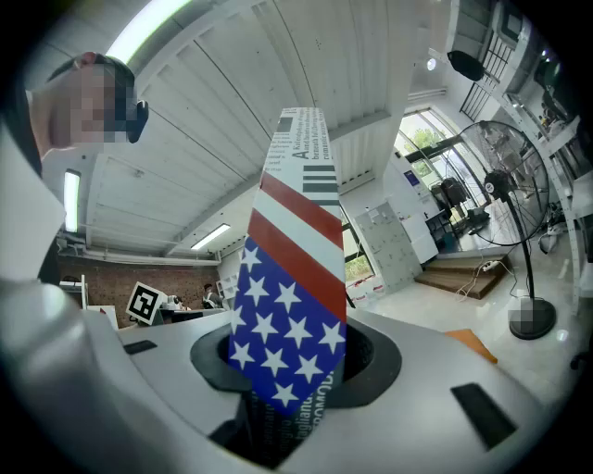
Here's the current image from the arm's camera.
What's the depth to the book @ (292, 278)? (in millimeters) Approximately 55 mm.
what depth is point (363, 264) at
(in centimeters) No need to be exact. It's 367 cm away.
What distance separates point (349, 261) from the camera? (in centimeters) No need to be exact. About 384 cm from the camera.
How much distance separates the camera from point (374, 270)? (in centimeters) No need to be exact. Maybe 331 cm.
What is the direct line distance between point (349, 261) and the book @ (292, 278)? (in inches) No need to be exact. Estimated: 164 in.
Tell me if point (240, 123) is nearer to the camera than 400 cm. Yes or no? Yes.
